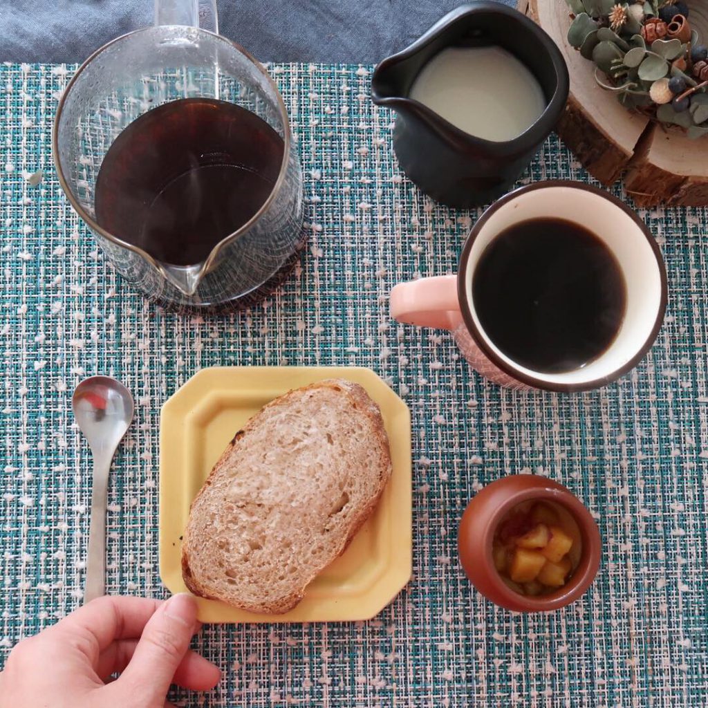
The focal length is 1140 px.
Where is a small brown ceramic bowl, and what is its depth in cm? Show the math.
Position in the image: (487, 528)
Opposite edges: (467, 508), (590, 582)
Apparent size = sqrt((590 - 467)^2 + (582 - 508)^2) = 144 px
Real size ≈ 6.6 cm
Depth = focal length * real size / apparent size = 1140 * 6.6 / 144 = 52.2 cm
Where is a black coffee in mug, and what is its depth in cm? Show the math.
Position in the image: (550, 294)
Opposite edges: (497, 236), (601, 353)
Apparent size = sqrt((601 - 497)^2 + (353 - 236)^2) = 157 px
Real size ≈ 7.2 cm
Depth = focal length * real size / apparent size = 1140 * 7.2 / 157 = 52.3 cm
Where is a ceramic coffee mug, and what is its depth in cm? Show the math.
Position in the image: (536, 205)
Opposite edges: (392, 316), (662, 263)
Apparent size = sqrt((662 - 392)^2 + (316 - 263)^2) = 275 px
Real size ≈ 12.1 cm
Depth = focal length * real size / apparent size = 1140 * 12.1 / 275 = 50.2 cm
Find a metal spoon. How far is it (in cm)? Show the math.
Position in the image: (104, 440)
Opposite edges: (95, 597), (104, 376)
Apparent size = sqrt((104 - 95)^2 + (597 - 376)^2) = 221 px
Real size ≈ 11.1 cm
Depth = focal length * real size / apparent size = 1140 * 11.1 / 221 = 57.3 cm
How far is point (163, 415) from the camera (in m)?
0.564
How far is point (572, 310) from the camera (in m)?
0.523
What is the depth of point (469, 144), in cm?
51.1
